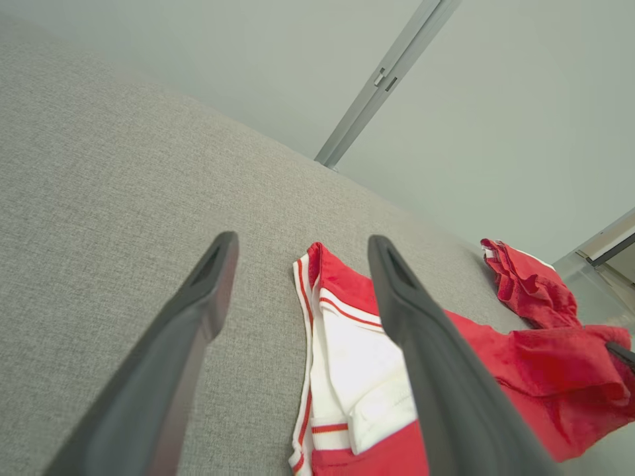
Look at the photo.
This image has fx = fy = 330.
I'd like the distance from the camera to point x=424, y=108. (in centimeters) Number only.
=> 77.4
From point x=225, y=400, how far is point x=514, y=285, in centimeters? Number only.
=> 46.7
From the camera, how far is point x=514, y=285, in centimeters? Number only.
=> 50.0
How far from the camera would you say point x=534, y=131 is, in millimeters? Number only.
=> 853
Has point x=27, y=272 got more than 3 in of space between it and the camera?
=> yep
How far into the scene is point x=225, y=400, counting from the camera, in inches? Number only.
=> 7.2
